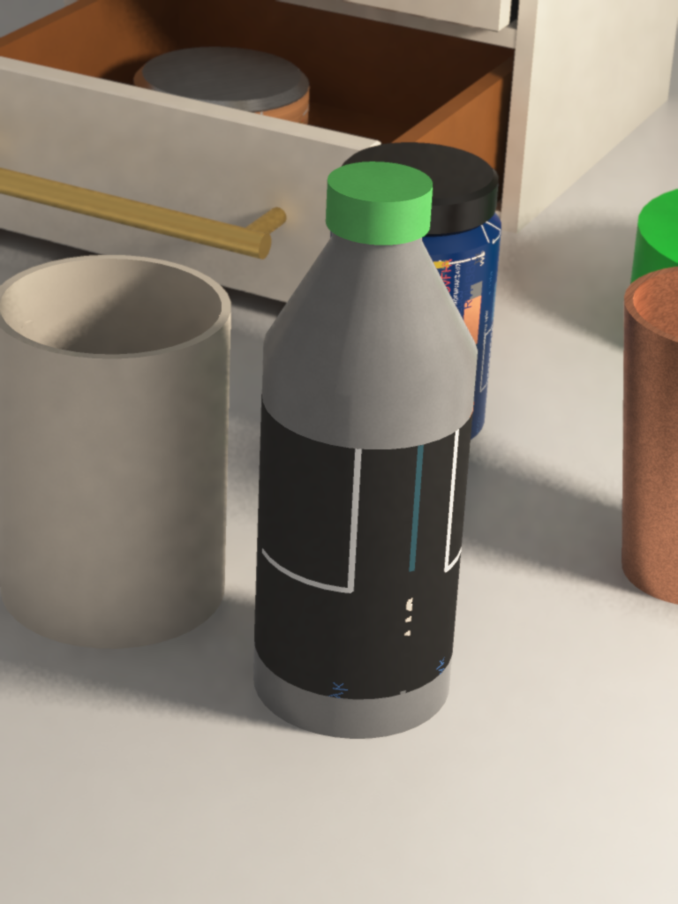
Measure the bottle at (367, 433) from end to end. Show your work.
True size ≈ 17.9 cm
Opposite edges: (356, 738), (377, 161)
Size in the image = sqrt((377 - 356)^2 + (738 - 161)^2) = 577 px
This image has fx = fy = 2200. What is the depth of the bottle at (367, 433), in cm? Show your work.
Distance from the camera = focal length * true size / size in the image = 2200 * 17.9 / 577 = 68.2 cm
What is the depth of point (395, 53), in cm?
110.2
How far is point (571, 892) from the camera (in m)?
0.62
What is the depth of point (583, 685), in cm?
71.2
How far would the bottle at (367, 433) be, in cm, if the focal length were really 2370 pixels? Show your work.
Distance from the camera = focal length * true size / size in the image = 2370 * 17.9 / 577 = 73.5 cm
